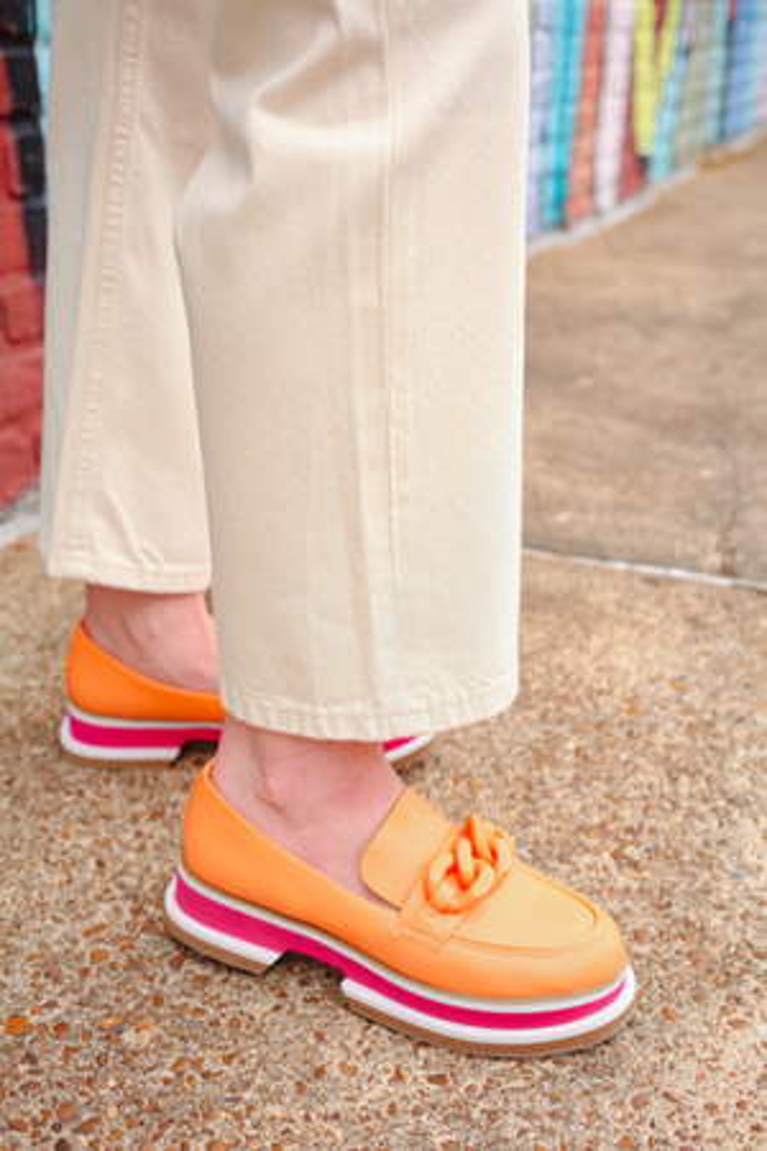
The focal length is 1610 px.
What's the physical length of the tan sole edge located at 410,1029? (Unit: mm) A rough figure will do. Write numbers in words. Two hundred thirty-nine millimetres.
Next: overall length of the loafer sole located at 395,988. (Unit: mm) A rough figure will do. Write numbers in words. Two hundred fifty millimetres.
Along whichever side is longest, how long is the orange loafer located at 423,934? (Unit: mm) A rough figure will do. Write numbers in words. Two hundred fifty-four millimetres.
